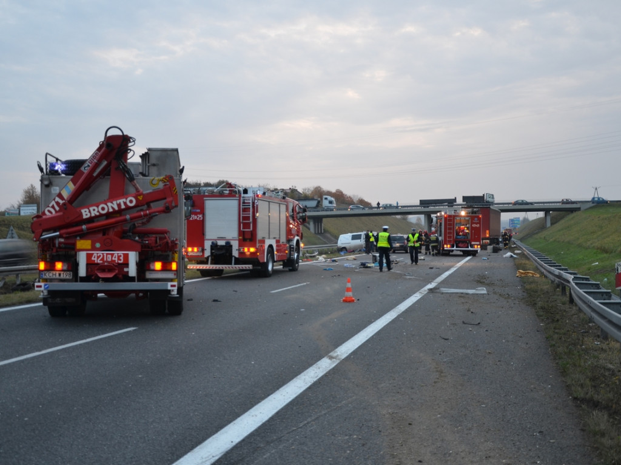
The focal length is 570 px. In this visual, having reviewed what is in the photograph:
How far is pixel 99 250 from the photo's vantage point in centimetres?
1002

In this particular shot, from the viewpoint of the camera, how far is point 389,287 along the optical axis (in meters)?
17.0

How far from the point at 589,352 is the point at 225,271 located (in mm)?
17957

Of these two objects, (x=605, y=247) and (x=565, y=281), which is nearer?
(x=565, y=281)

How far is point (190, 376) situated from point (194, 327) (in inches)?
132

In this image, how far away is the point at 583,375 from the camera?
20.9 ft

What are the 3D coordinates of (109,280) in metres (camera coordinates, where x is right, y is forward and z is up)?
(-3.58, 10.20, -0.86)

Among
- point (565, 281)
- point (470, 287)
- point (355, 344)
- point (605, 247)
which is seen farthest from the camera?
point (605, 247)

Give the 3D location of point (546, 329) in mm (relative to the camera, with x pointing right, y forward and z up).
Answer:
(3914, 9531, -1607)

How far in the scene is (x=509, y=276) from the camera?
21250 millimetres

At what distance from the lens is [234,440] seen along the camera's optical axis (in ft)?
14.8

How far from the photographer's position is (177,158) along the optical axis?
35.9ft

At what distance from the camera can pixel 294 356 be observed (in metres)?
7.50

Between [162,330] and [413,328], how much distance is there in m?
4.20

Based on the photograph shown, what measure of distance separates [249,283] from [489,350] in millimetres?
11302

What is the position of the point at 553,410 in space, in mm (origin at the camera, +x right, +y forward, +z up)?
(2252, 5320, -1651)

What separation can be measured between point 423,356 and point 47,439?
468 centimetres

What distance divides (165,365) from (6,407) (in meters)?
1.99

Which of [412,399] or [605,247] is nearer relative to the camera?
[412,399]

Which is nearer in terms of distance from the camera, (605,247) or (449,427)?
(449,427)

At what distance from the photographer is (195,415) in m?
5.14

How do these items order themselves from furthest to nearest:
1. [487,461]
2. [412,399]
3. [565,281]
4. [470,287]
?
[470,287] > [565,281] > [412,399] > [487,461]

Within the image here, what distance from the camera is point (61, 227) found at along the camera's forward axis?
1002cm
